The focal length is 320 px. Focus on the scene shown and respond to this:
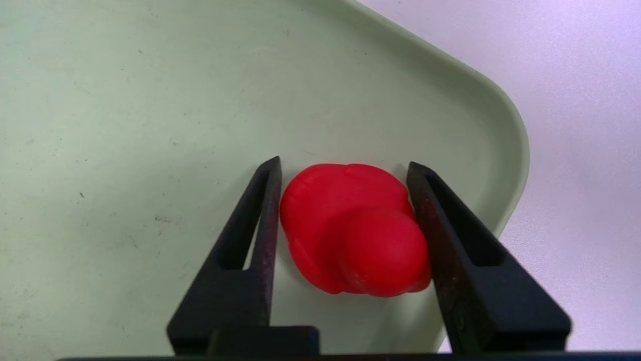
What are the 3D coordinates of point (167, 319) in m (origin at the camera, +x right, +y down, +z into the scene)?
(-0.060, 0.054, 0.126)

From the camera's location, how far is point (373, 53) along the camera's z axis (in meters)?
0.133

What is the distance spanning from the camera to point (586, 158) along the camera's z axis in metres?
0.135

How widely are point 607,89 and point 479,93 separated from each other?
0.196 ft

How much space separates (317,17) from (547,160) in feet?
0.371

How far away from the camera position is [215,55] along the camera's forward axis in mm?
132

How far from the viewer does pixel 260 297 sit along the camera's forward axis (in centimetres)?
7.8

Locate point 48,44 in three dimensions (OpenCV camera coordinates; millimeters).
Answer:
(-111, -56, 131)

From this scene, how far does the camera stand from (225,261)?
9.1 cm

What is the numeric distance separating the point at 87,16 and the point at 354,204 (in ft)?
0.437

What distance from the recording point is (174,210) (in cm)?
12.8

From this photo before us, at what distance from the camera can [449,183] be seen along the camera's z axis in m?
0.131

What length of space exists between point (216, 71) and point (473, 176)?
11.3 cm

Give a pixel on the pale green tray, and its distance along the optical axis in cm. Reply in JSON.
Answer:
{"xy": [450, 100], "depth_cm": 13.2}

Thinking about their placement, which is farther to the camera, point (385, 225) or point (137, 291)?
point (137, 291)

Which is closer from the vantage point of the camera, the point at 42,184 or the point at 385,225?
the point at 385,225

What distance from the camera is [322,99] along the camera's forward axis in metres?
0.131

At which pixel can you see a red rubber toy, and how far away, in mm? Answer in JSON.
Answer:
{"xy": [351, 231], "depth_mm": 104}
